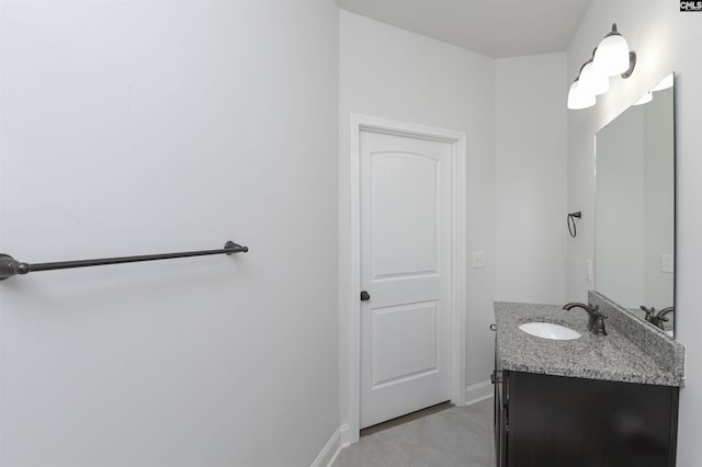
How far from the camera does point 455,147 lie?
260 cm

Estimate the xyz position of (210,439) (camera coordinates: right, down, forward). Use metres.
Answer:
(-0.47, 0.69, 1.18)

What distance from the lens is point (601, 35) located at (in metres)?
1.87

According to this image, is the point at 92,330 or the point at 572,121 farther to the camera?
the point at 572,121

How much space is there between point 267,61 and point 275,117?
22cm

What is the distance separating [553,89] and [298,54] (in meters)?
2.01

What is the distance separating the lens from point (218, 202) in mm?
1208

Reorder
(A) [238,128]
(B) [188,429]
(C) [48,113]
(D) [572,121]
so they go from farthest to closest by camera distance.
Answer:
1. (D) [572,121]
2. (A) [238,128]
3. (B) [188,429]
4. (C) [48,113]

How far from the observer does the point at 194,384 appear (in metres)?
1.12

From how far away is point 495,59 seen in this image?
275 centimetres

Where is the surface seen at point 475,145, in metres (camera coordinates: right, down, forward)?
(0.94, -0.67, 2.65)

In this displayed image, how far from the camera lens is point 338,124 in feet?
7.04

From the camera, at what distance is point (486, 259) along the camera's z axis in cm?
272

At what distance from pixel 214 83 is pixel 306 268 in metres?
0.93

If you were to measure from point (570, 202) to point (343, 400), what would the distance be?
206 cm

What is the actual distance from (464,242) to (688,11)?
1684mm

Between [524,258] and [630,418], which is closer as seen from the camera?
[630,418]

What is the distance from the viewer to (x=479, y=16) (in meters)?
2.21

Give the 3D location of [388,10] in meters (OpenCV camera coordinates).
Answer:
(0.23, -1.37, 2.16)

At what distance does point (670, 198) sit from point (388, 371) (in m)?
1.84

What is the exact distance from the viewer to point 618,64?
4.61ft

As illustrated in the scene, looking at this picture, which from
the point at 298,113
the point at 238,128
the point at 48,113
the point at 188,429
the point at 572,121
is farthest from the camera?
the point at 572,121

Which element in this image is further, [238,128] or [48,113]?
[238,128]
